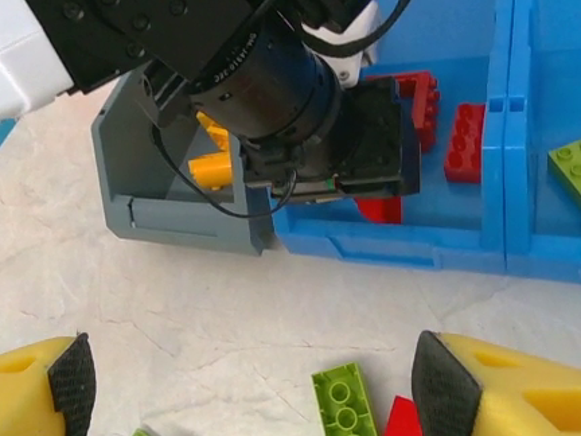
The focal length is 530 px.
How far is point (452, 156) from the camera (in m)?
0.402
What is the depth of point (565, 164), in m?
0.362
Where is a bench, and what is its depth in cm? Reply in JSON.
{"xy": [225, 310], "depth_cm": 43.0}
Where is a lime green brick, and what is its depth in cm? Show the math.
Pixel: (347, 421)
Endpoints: (323, 430), (372, 416)
Size in the image = √((372 − 323)² + (430 − 416)²) = 51 px
Real size ≈ 3.2 cm
Depth = focal length × real size ÷ size in the image = 530 × 3.2 ÷ 51 = 33.3 cm
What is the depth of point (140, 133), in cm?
50.3
